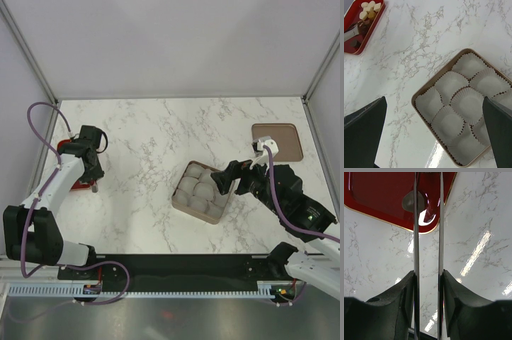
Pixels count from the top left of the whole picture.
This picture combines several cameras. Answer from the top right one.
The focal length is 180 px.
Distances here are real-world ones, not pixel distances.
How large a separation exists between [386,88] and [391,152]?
16.9 centimetres

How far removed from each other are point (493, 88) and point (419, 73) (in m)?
0.203

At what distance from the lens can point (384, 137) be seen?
457mm

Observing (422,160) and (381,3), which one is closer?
(422,160)

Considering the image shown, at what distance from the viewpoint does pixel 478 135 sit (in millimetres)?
342

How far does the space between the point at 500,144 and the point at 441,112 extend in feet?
0.924

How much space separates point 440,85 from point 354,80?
0.997 ft

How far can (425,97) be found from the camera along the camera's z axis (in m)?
0.416

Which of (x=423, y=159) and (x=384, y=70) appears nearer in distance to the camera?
(x=423, y=159)

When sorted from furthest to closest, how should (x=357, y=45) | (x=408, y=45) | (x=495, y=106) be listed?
1. (x=357, y=45)
2. (x=408, y=45)
3. (x=495, y=106)

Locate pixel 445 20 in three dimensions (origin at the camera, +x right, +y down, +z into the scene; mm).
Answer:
(52, -189, 512)

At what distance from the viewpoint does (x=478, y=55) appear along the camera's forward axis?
0.382 meters

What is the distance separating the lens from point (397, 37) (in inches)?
22.22

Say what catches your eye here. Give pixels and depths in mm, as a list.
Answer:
- square tan cardboard box [420, 93]: 408 mm
- white pleated paper cups [466, 100]: 385 mm

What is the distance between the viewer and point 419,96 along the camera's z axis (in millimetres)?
410

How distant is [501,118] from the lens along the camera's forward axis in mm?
106

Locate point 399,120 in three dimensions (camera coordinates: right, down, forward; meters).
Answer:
(-0.071, 0.094, 0.455)

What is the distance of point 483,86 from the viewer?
1.260 feet
